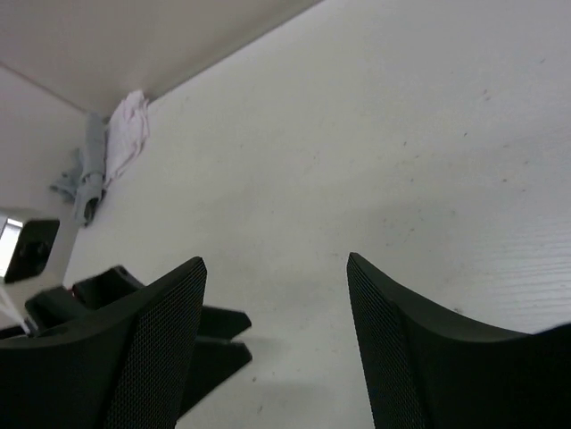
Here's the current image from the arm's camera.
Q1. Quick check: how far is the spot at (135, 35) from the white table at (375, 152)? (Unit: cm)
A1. From the spot at (135, 35) to the white table at (375, 152) it is 51 cm.

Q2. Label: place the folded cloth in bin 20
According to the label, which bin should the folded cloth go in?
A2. Bin 20

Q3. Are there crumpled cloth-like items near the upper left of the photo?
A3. Yes, there are crumpled cloth-like items there.

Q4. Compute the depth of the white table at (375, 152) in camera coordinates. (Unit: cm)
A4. The white table at (375, 152) is at a depth of 34 cm.

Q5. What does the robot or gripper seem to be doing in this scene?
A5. Moving over a mostly bare surface

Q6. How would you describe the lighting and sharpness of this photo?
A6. Dim and slightly blurry

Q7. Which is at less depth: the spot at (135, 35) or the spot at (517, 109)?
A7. Out of the spot at (135, 35) and the spot at (517, 109), closest to the camera is the spot at (517, 109).

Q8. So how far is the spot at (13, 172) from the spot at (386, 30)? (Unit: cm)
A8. The segment joining the spot at (13, 172) and the spot at (386, 30) has a length of 76 cm.

